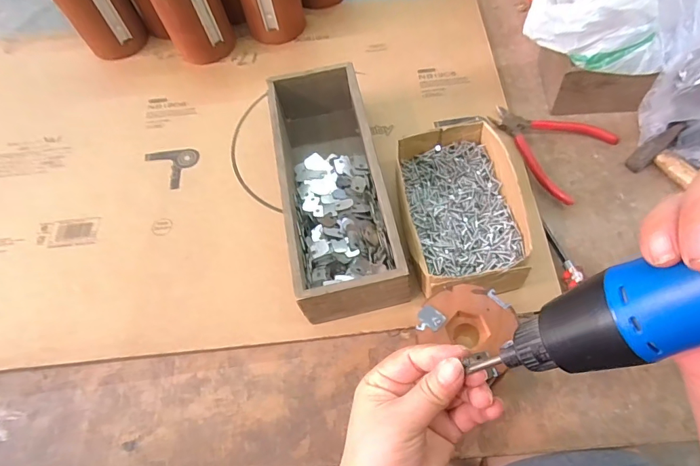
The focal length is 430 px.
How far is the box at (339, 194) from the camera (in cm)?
45.4
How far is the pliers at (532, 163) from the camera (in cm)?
50.2
